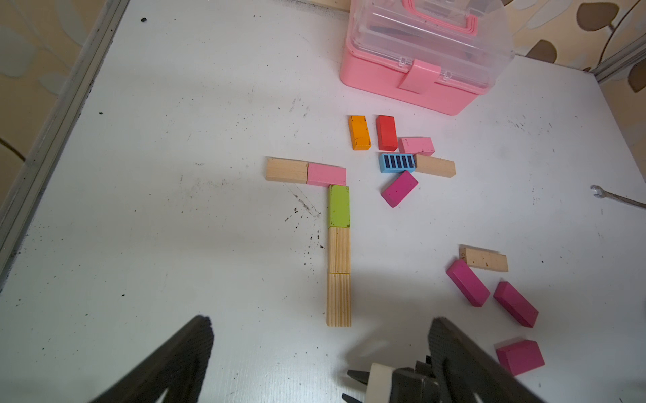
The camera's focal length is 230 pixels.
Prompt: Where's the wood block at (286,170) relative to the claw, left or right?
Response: left

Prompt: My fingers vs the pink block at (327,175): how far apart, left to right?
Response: right 0.008 m

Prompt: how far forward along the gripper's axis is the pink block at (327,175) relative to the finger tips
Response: roughly 0.256 m

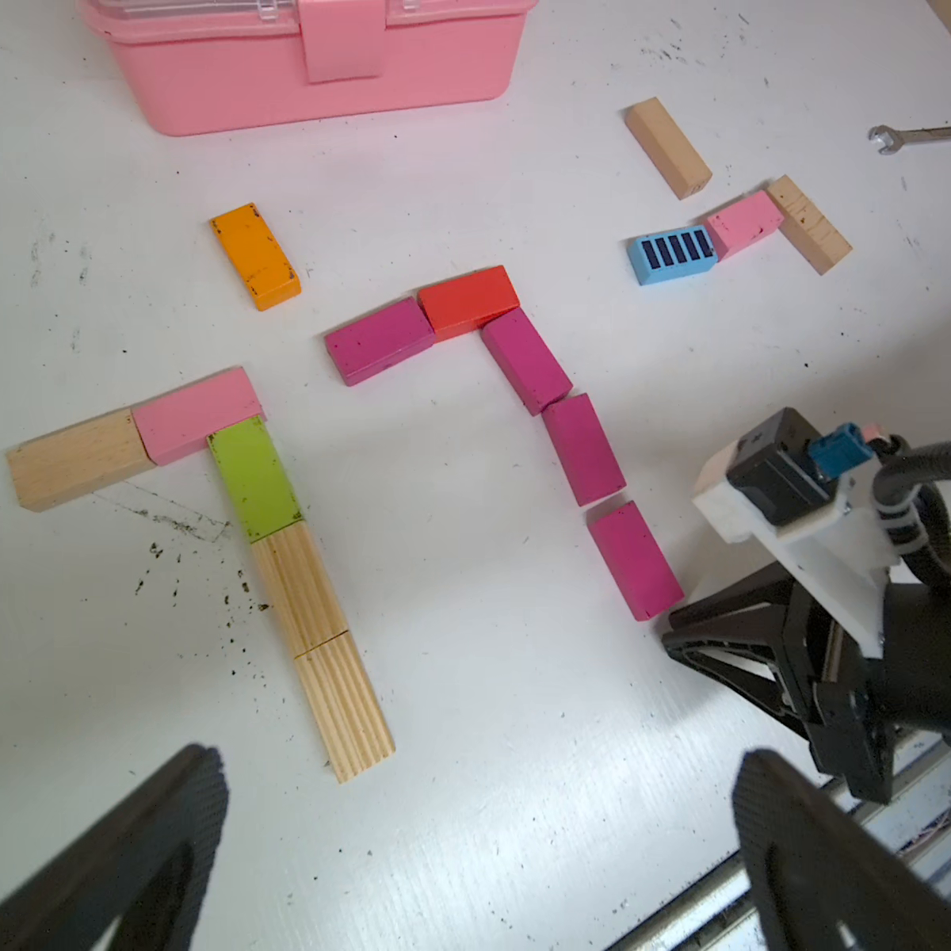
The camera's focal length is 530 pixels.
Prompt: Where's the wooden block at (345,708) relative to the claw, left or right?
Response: left

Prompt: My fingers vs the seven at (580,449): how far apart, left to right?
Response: right 0.058 m

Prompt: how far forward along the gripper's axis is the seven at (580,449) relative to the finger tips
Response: roughly 0.226 m

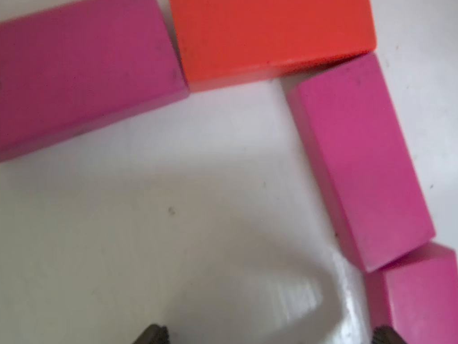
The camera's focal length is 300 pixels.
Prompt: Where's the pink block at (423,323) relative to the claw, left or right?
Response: right

